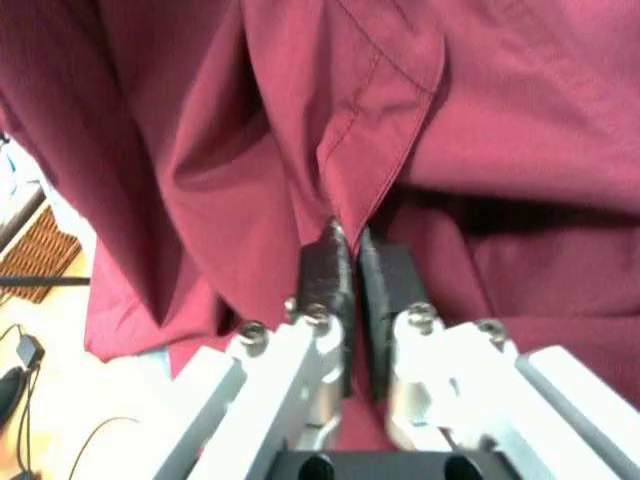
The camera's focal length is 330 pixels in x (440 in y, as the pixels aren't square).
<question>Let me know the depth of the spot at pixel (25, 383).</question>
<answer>91.2 cm</answer>
